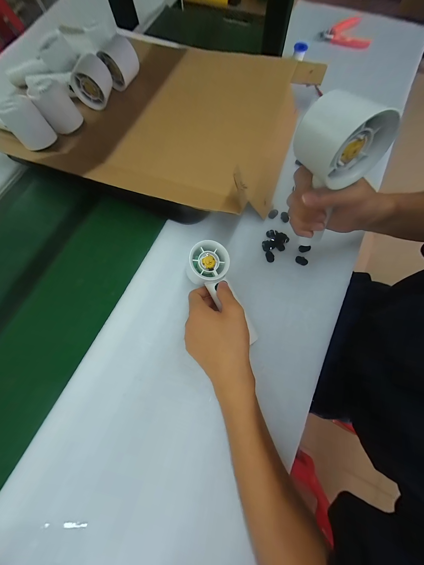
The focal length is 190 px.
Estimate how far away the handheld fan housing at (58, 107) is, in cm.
32.6
